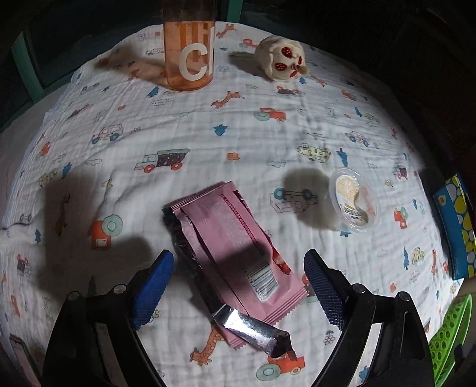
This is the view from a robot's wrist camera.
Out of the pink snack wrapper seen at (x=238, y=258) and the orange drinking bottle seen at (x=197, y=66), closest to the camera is the pink snack wrapper.
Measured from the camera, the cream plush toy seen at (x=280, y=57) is 21 cm away.
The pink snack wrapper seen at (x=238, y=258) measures 6 cm across.
